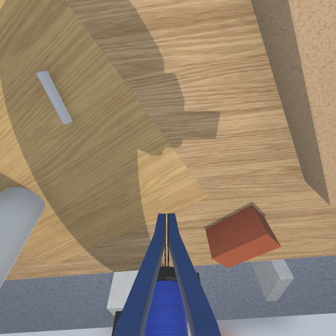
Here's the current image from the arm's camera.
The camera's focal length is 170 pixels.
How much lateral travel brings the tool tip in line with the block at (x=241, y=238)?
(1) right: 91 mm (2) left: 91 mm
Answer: 1
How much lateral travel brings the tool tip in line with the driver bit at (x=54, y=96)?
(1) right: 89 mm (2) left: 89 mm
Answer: 2
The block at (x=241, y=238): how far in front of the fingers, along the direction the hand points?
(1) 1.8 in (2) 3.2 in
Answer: 1
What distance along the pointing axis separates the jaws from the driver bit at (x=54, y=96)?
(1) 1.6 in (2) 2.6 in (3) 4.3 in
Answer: 2
